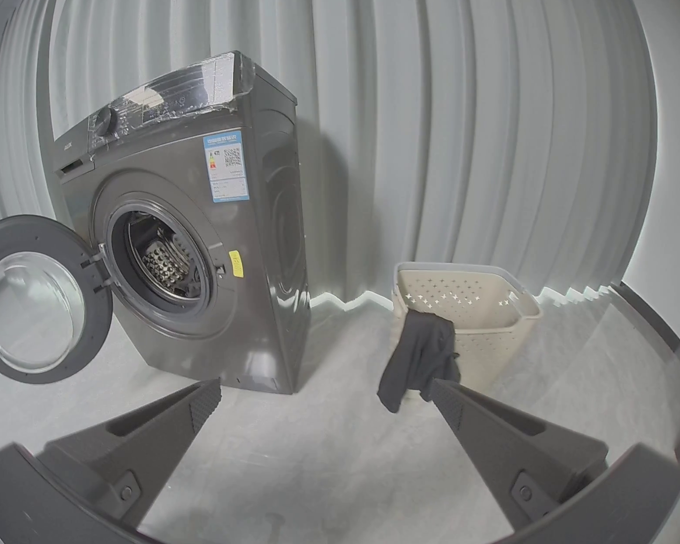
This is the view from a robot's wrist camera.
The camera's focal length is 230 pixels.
pixel (413,210) z distance from camera	84 centimetres.
viewer distance to pixel (414,364)	47 centimetres.
pixel (416,305) depth from viewpoint	73 centimetres.
estimated depth of pixel (420,184)	80 centimetres.
